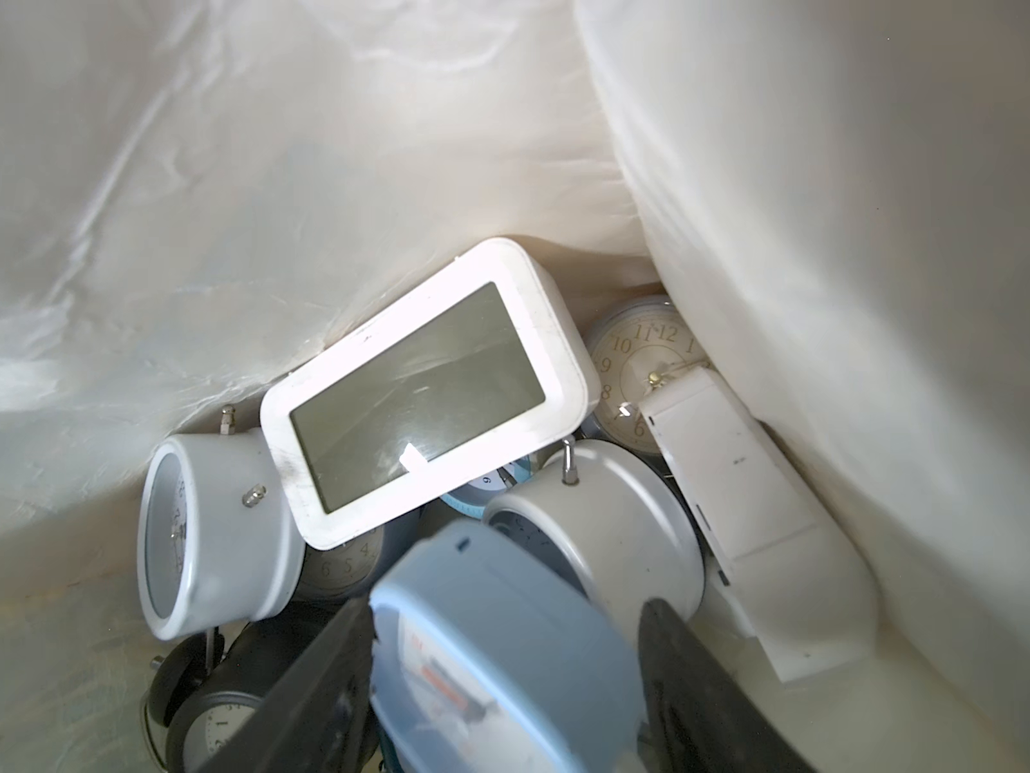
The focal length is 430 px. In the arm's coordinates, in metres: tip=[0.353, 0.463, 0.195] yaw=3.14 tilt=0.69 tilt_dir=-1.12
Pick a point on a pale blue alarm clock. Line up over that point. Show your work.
Pale blue alarm clock: pixel (503, 670)
Going straight down, the gripper lands at: (528, 604)
Error right in the picture ≈ -0.001 m
Error up in the picture ≈ -0.008 m
Picture right, in the arm's axes = (cos(yaw), sin(yaw)) = (cos(3.14), sin(3.14)) = (-1.000, 0.002)
Picture up, in the arm's axes = (-sin(yaw), cos(yaw)) = (-0.002, -1.000)
Move = error right × picture right + error up × picture up = -0.001 × (-1.000, 0.002) + (-0.008) × (-0.002, -1.000) = (0.001, 0.008) m
Goal = tip + move = (0.353, 0.463) + (0.001, 0.008) = (0.354, 0.471) m
Distance to move = √(0.001² + 0.008²) = 0.008 m
Lined up to begin with (within 0.02 m)? 0.008 < 0.02, so yes
